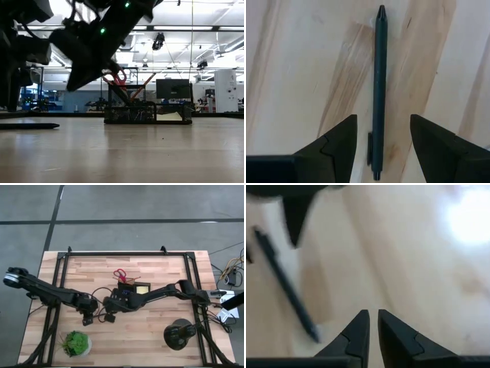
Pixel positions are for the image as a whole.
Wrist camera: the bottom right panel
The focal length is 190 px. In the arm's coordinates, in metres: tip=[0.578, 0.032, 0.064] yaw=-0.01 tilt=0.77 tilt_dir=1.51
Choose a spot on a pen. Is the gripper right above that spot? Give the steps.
Pen: at (285, 285)
Going straight down, the gripper lands at: (367, 337)
Offset right in the picture ≈ -0.079 m
Offset up in the picture ≈ 0.047 m
Picture right, in the arm's axes = (cos(yaw), sin(yaw)) = (cos(-0.01), sin(-0.01)) = (1.000, -0.010)
Picture up, in the arm's axes = (-sin(yaw), cos(yaw)) = (0.010, 1.000)
Move = offset right × picture right + offset up × picture up = -0.079 × (1.000, -0.010) + 0.047 × (0.010, 1.000) = (-0.079, 0.048) m
New position = tip + move = (0.578, 0.032) + (-0.079, 0.048) = (0.499, 0.080) m
Distance to move = √((-0.079)² + 0.048²) = 0.092 m
Lined up (within 0.02 m)? 0.092 ≥ 0.02, so no
